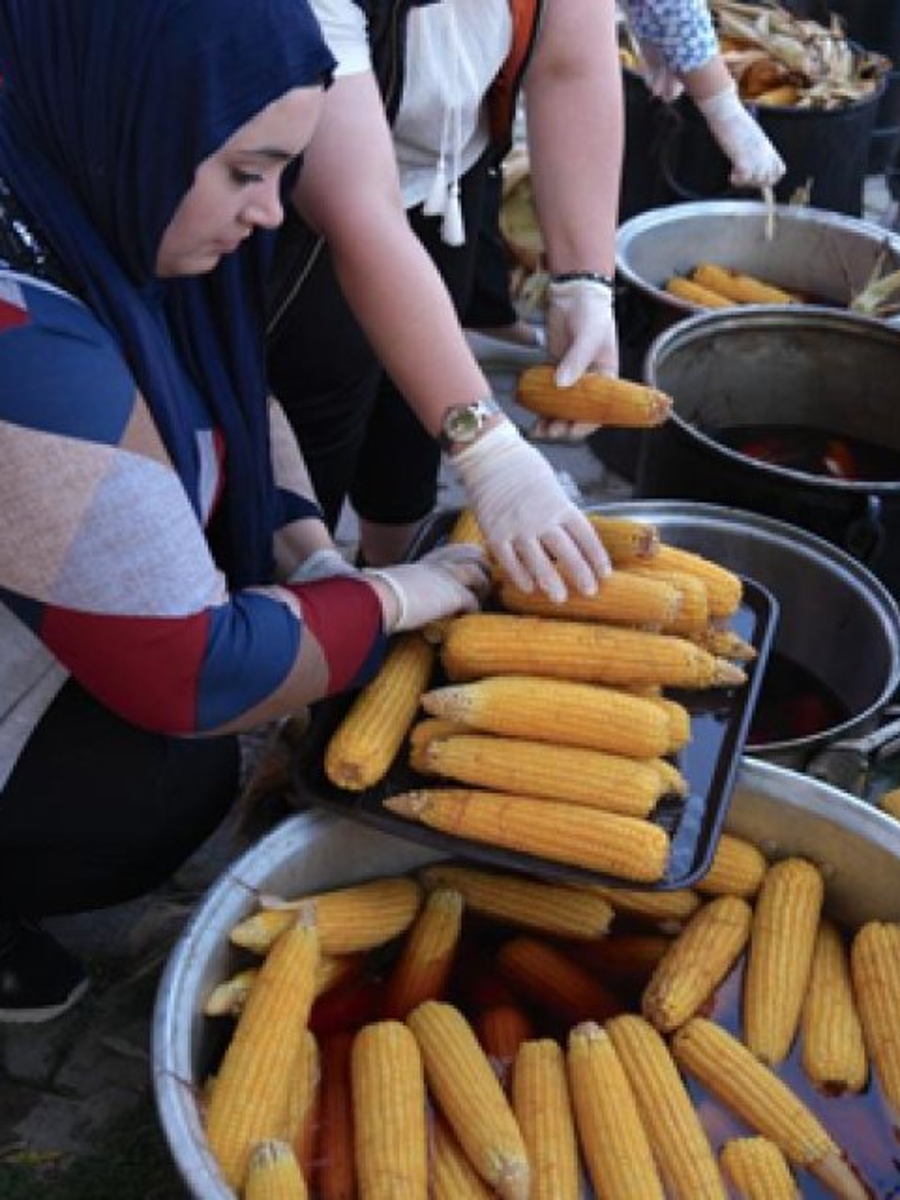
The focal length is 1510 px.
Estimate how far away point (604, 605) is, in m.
2.54
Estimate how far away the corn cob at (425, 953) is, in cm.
262.7
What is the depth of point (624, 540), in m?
2.65
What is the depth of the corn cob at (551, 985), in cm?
268.4
